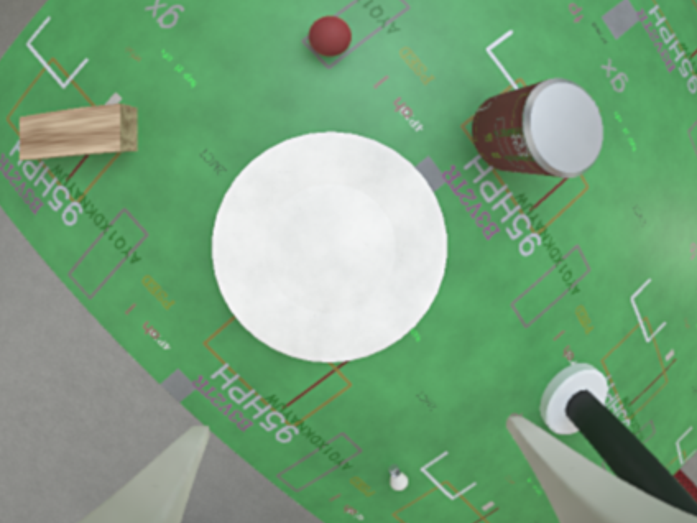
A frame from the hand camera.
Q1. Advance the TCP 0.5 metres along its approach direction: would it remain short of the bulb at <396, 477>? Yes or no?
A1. No.

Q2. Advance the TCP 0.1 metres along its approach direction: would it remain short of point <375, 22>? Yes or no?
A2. Yes.

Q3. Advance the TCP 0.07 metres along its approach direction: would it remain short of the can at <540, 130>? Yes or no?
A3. Yes.

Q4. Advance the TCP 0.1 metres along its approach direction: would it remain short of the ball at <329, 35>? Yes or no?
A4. Yes.

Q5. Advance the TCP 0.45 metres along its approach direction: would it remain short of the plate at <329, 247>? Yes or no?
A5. No.

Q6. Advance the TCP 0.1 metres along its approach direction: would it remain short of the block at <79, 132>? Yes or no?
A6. Yes.

